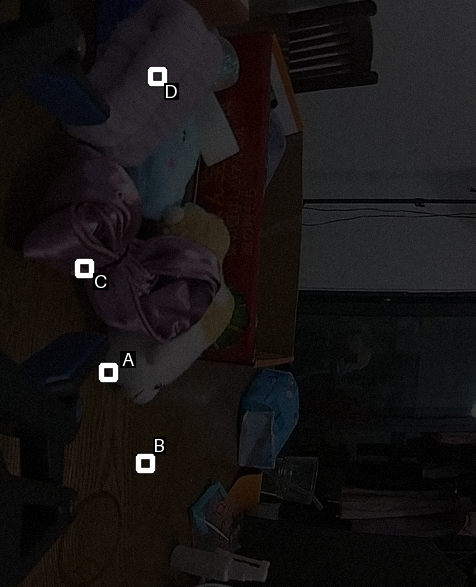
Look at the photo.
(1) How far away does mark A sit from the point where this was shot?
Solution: 26.5 centimeters.
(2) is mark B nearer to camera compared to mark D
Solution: No.
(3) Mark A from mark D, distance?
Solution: 18.0 centimeters.
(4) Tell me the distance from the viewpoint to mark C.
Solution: 19.5 centimeters.
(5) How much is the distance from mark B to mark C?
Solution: 19.6 centimeters.
